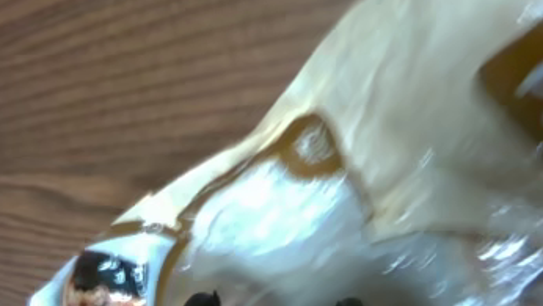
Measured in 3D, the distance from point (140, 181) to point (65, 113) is 4.7 cm.
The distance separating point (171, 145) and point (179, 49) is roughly 3.6 cm.
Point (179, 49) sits 18.9 cm from the camera.
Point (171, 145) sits 19.5 cm from the camera.
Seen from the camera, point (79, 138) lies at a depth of 21.5 cm.
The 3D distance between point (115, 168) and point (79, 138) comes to 2.2 cm.
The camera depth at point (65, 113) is 21.6 cm.
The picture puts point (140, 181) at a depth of 20.3 cm.
